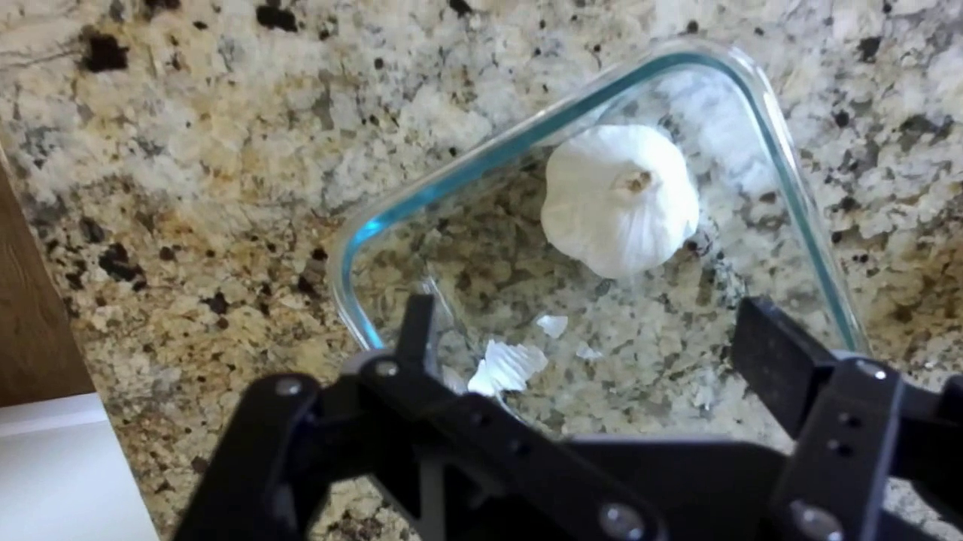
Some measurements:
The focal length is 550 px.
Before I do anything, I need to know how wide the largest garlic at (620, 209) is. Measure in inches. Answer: 2.3 in
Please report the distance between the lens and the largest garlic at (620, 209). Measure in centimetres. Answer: 20.4 cm
